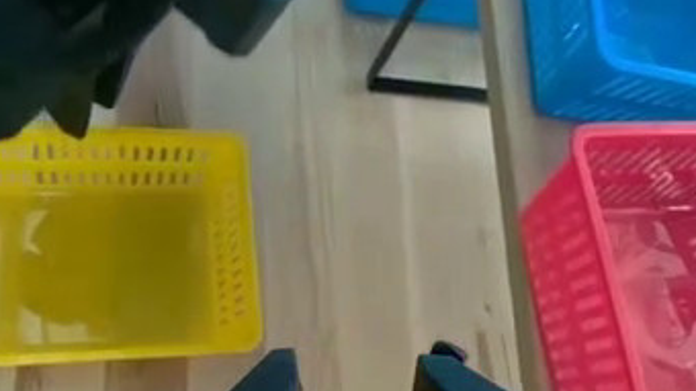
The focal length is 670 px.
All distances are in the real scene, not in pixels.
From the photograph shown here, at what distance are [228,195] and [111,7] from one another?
0.506 ft

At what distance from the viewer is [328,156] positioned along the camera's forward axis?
1.414 ft

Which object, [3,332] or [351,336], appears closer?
[3,332]

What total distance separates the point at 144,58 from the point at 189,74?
0.029 m

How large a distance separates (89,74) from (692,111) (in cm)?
24.0

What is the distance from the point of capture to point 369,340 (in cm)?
39.4

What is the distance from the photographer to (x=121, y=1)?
215 millimetres

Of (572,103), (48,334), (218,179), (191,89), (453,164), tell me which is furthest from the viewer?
(453,164)

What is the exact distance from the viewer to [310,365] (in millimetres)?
375

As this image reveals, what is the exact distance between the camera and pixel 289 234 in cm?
40.1

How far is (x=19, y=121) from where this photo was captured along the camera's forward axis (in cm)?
18.9

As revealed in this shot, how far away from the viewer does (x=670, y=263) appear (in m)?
0.308

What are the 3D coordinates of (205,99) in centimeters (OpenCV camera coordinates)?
(-8.9, -5.9, 41.4)

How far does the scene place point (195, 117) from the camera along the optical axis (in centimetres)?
40.7

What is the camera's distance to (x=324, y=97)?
0.446 m

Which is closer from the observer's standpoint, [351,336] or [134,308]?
[134,308]

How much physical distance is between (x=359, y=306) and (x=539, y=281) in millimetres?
152

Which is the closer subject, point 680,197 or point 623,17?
point 680,197

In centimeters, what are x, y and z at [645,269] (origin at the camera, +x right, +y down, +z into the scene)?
(13.1, 3.3, 30.2)

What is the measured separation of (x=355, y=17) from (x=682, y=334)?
296 mm

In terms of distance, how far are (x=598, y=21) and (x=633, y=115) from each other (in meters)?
0.055

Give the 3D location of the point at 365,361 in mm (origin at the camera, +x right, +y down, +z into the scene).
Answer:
(10, 99, 389)

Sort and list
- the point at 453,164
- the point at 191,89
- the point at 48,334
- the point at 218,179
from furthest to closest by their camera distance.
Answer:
the point at 453,164, the point at 191,89, the point at 218,179, the point at 48,334
